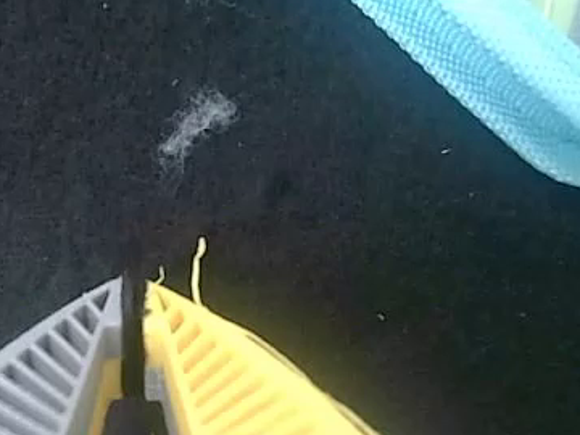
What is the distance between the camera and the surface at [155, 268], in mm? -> 146 mm
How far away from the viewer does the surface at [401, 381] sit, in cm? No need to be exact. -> 15 cm
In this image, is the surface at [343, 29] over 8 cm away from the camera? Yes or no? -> Yes
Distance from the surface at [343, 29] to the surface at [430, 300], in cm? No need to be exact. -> 6 cm
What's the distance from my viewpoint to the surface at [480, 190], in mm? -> 152 mm
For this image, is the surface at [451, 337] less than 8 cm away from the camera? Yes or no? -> No
